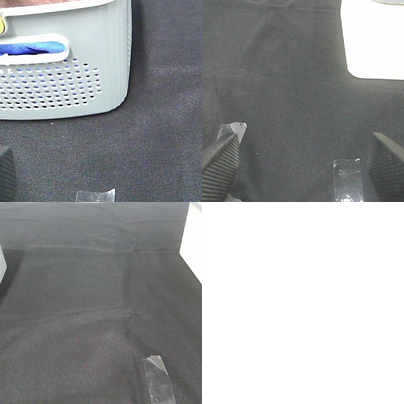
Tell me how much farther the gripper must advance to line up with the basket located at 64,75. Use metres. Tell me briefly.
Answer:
I'd say 0.230 meters.
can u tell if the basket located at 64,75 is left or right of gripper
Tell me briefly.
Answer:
Going by the photo, left.
